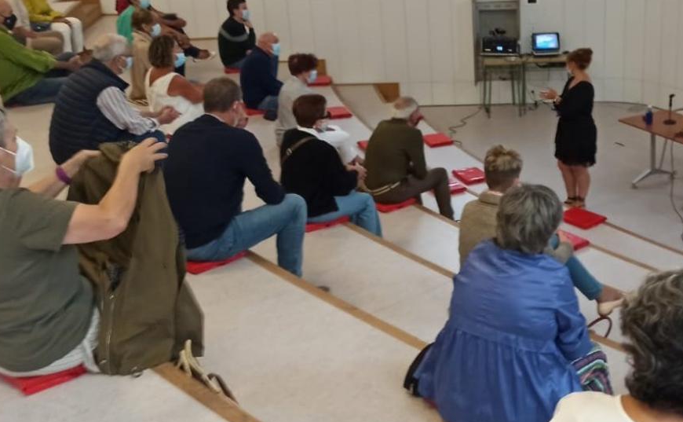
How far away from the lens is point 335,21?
36.6 feet

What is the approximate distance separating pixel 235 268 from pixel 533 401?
203 centimetres

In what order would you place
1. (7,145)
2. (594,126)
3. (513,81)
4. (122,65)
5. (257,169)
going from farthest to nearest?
(513,81) → (594,126) → (122,65) → (257,169) → (7,145)

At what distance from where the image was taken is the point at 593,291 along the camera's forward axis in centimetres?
444

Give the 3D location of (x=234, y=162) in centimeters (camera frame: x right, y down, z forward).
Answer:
(-56, -26, 466)

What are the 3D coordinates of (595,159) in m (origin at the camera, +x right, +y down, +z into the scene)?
(2.24, -0.46, 7.86)

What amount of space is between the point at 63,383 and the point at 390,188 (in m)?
3.72

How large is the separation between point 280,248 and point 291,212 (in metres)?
0.26

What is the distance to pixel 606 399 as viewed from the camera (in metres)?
1.88

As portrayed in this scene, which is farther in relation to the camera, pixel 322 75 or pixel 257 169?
pixel 322 75

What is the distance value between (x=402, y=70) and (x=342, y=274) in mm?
6440

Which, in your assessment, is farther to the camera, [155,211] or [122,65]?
[122,65]

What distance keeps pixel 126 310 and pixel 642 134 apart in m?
7.76

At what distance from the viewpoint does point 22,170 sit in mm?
3177

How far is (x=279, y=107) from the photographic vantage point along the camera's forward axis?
717 centimetres

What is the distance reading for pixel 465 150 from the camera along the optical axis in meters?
9.50

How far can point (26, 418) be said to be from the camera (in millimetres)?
3255

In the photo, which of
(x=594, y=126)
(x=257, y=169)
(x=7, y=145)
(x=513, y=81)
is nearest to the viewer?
(x=7, y=145)

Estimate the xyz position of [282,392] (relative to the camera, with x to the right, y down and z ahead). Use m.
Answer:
(-0.25, 0.75, 3.69)

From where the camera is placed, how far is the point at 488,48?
421 inches

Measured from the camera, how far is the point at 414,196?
686 cm

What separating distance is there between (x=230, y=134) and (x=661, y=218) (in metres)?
4.53

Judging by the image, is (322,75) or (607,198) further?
(322,75)
